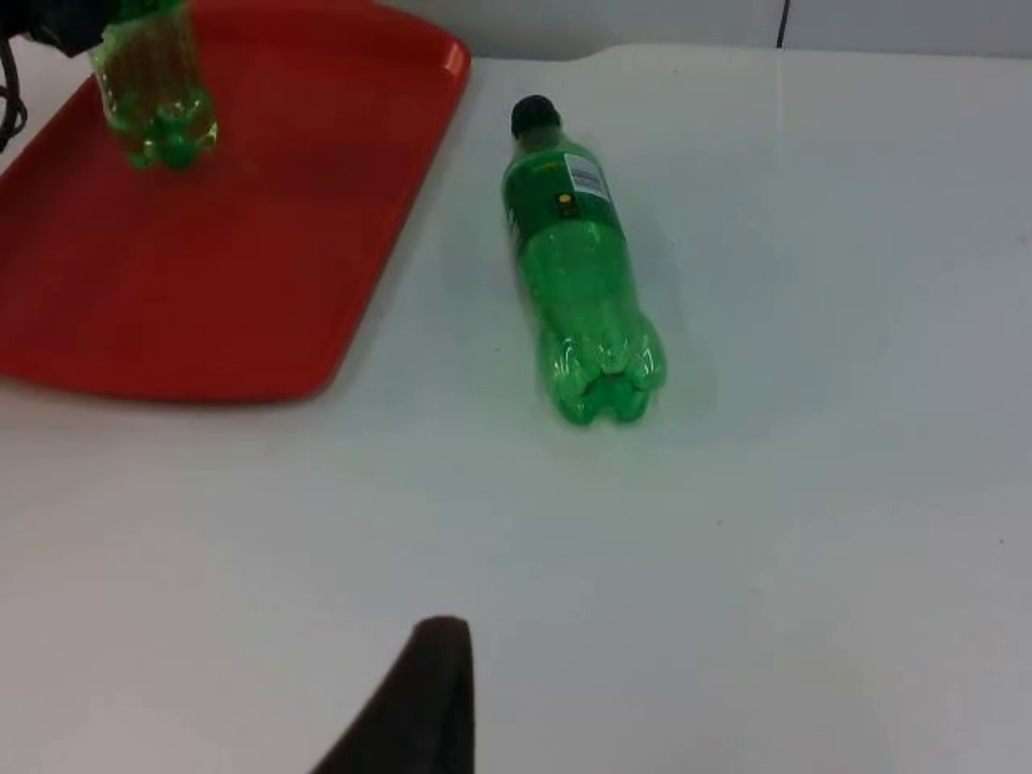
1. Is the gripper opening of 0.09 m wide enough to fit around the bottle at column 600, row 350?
Yes.
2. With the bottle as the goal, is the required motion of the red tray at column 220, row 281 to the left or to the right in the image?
Right.
